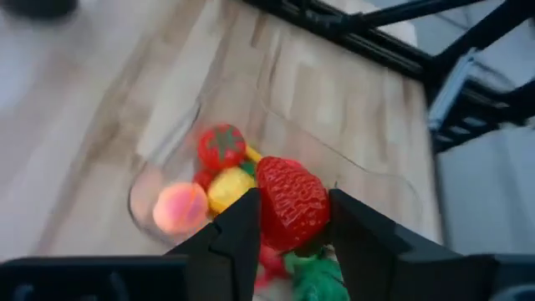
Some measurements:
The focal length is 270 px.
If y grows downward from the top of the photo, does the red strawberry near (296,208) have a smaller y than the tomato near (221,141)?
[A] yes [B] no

B

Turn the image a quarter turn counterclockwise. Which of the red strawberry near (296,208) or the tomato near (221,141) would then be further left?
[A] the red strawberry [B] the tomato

B

